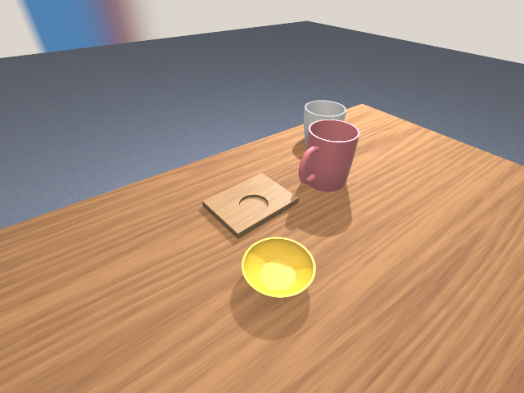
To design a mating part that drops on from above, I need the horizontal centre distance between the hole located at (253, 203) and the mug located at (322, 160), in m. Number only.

0.146

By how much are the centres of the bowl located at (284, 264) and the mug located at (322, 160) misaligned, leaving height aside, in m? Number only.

0.221

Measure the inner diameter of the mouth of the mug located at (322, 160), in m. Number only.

0.072

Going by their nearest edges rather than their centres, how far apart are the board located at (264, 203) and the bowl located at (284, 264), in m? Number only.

0.039

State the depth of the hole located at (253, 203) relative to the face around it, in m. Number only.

0.005

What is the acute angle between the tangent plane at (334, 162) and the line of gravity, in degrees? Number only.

1

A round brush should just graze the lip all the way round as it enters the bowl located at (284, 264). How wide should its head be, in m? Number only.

0.079

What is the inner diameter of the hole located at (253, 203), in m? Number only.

0.044

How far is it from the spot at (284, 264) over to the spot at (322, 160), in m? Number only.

0.175

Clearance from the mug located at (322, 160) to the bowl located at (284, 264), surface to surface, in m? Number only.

0.114

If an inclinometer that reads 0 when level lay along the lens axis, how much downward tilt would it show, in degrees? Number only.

39

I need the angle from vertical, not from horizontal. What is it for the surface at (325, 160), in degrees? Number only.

1

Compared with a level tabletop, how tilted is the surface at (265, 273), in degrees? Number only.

0

